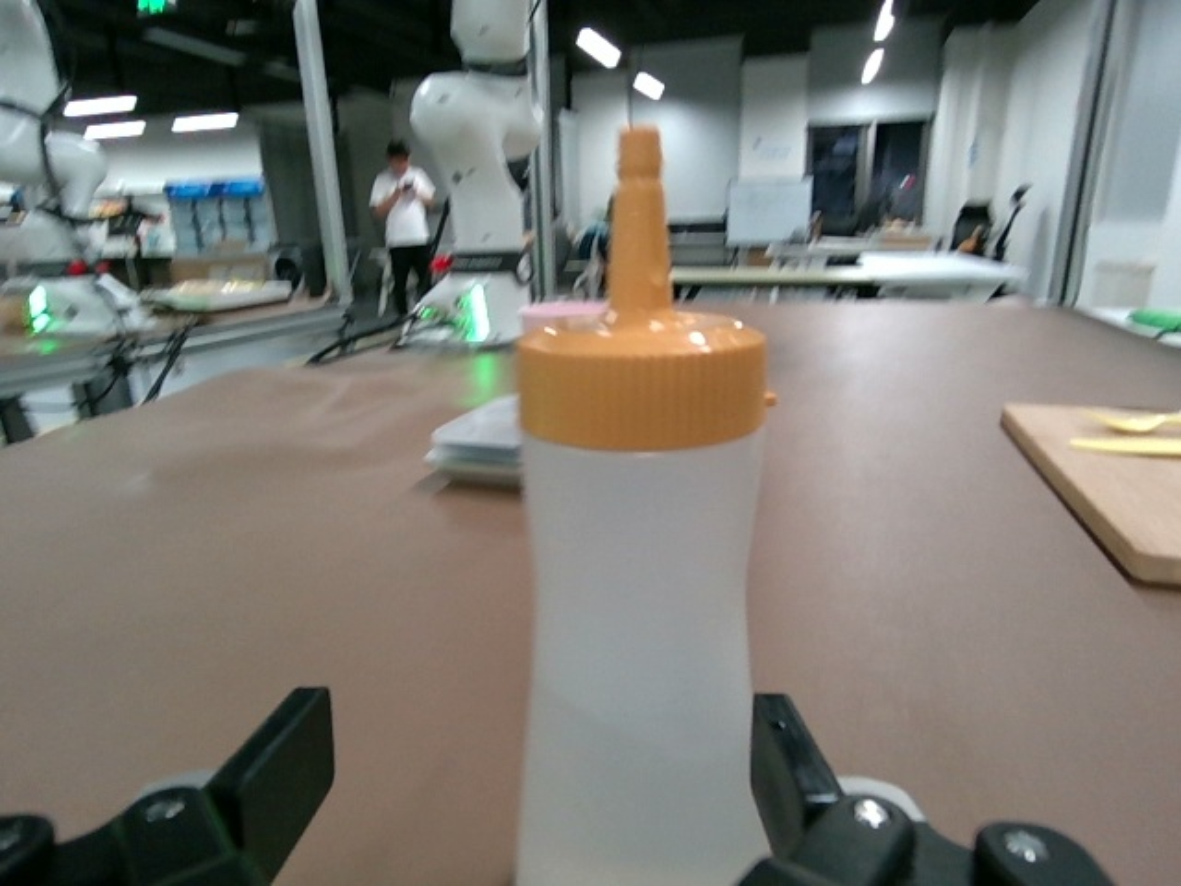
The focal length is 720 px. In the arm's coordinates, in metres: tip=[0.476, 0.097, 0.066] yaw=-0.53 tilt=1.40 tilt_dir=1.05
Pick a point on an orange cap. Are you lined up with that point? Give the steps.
Orange cap: at (646, 377)
Spot straight below the gripper: (547, 705)
Error right in the image ≈ 0.022 m
Error up in the image ≈ -0.018 m, ignoring height (the point only appears above the landing spot because of the viewpoint)
Image right, in the arm's axes = (cos(yaw), sin(yaw)) = (cos(-0.53), sin(-0.53)) = (0.863, -0.506)
Image up, in the arm's axes = (-sin(yaw), cos(yaw)) = (0.506, 0.863)
Move = error right × image right + error up × image up = 0.022 × (0.863, -0.506) + (-0.018) × (0.506, 0.863) = (0.010, -0.027) m
Target = tip + move = (0.476, 0.097) + (0.010, -0.027) = (0.486, 0.070) m
Distance to move = √(0.010² + (-0.027)²) = 0.029 m
Lined up (within 0.02 m)? 0.029 ≥ 0.02, so no
